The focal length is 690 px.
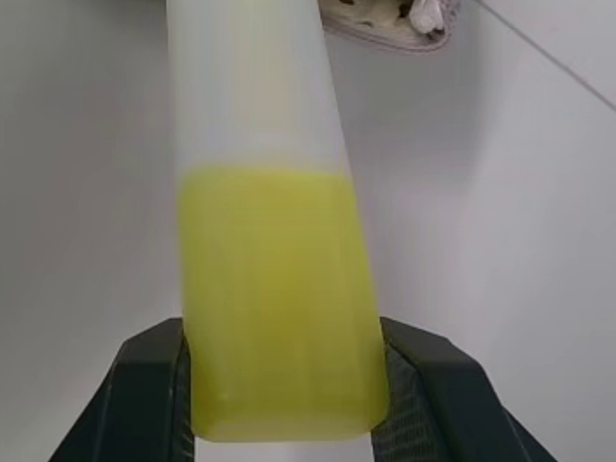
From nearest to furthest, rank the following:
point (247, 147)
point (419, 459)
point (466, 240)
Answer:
point (419, 459) → point (247, 147) → point (466, 240)

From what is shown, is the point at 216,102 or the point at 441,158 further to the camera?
the point at 441,158

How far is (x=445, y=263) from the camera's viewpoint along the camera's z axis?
19.5cm

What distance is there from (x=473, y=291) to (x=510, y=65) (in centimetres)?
8.8

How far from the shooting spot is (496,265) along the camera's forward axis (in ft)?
0.658

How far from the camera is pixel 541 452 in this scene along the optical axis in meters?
0.069

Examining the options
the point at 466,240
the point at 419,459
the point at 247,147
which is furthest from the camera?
the point at 466,240

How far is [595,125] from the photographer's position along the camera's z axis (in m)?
0.241

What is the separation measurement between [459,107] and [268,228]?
5.79 inches

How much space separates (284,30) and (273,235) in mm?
39

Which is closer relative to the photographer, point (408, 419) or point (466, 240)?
point (408, 419)

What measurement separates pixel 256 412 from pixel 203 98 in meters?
0.048

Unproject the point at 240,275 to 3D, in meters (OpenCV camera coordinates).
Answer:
(-0.009, 0.006, 0.088)

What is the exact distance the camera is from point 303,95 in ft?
0.349

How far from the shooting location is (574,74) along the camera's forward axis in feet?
0.825

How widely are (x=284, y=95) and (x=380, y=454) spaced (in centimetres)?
5.3

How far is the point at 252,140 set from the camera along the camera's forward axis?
0.099m

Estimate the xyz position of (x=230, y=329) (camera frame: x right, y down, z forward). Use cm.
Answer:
(-1.0, 1.2, 8.5)

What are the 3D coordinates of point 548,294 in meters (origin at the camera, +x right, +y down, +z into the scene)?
(0.067, 0.018, 0.202)

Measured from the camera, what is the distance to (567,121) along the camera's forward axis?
23.8 centimetres

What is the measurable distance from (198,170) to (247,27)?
29 millimetres

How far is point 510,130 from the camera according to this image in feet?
0.747

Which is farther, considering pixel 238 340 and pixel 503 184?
pixel 503 184
